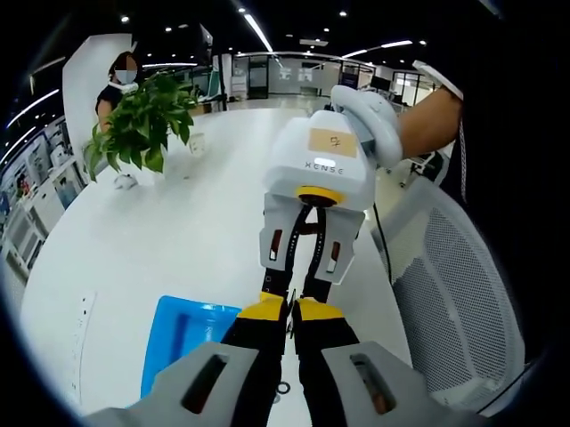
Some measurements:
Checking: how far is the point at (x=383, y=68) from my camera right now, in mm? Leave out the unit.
3949
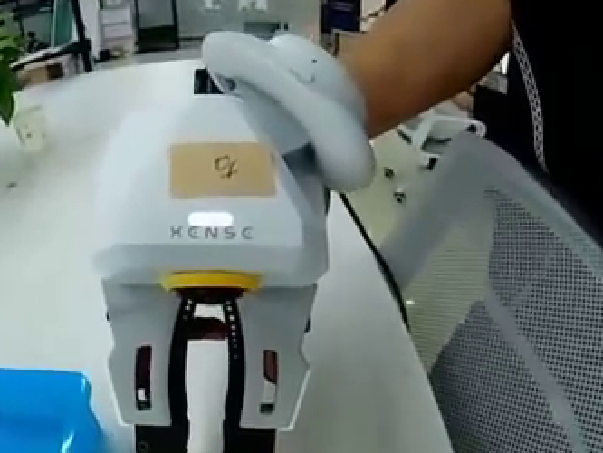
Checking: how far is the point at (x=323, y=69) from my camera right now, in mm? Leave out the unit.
98
